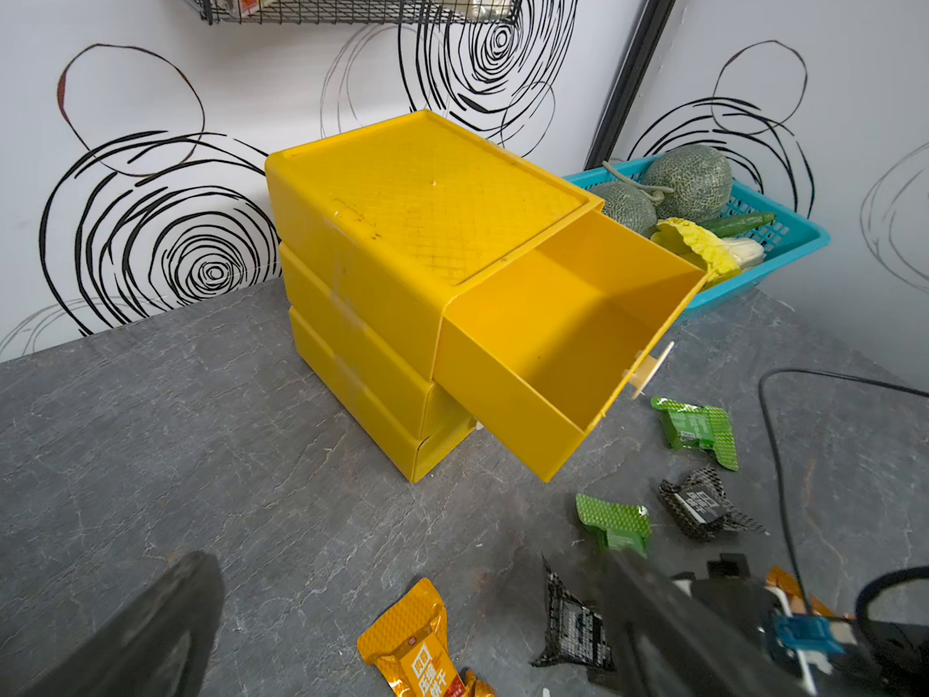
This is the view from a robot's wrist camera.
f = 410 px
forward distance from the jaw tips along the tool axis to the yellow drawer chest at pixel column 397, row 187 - 26.7cm
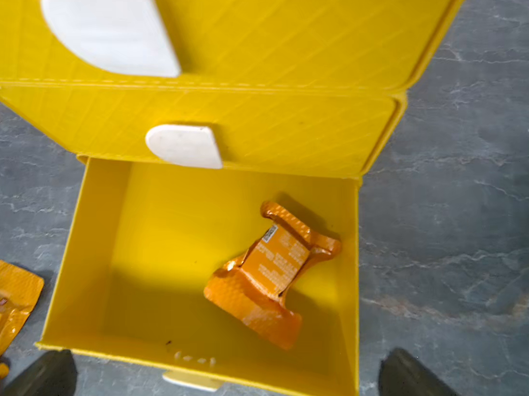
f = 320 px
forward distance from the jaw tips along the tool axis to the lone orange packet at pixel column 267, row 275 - 11.2cm
